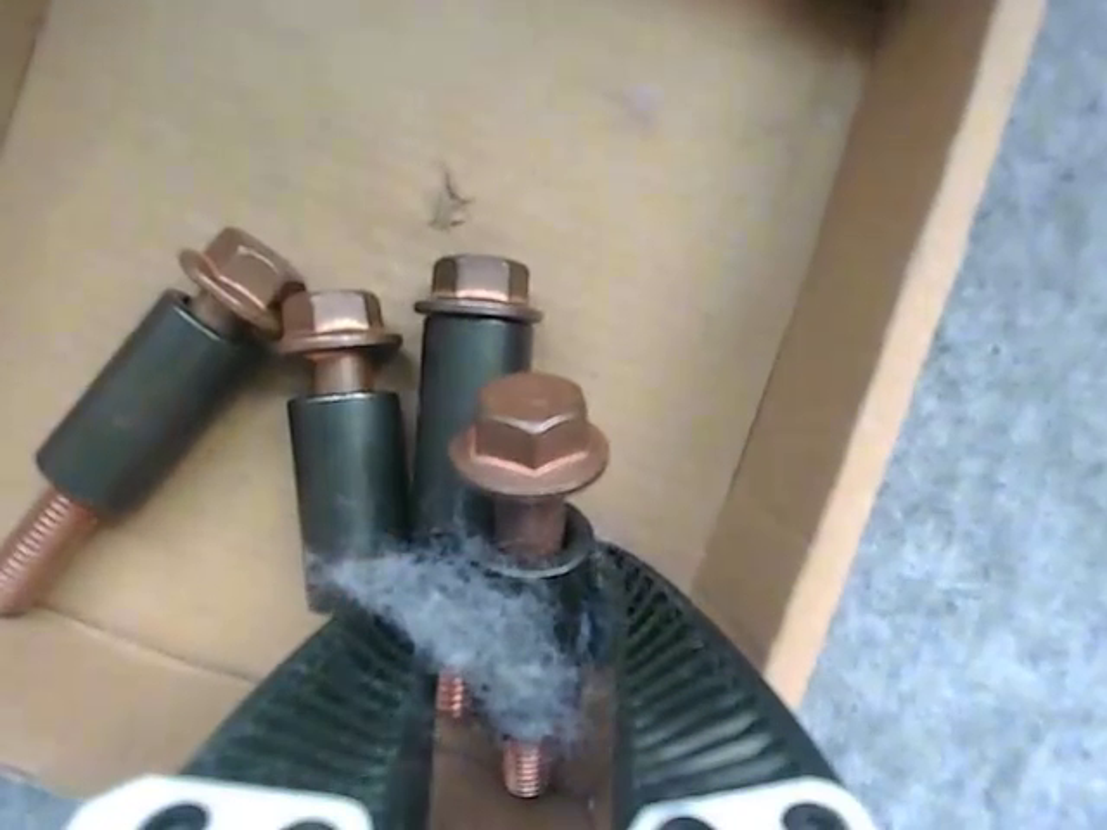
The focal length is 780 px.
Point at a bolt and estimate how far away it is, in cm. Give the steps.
Location: (332, 327)
Endpoints: (279, 342), (400, 342)
Apparent size = 400 − 279 = 121 px
Actual size ≈ 1.8 cm
Distance from the camera = focal length × actual size ÷ apparent size = 780 × 1.8 ÷ 121 = 11.6 cm
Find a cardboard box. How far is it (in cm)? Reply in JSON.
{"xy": [735, 185], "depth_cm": 13.5}
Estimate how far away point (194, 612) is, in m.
0.138
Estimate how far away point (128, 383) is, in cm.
12.1
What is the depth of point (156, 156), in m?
0.136
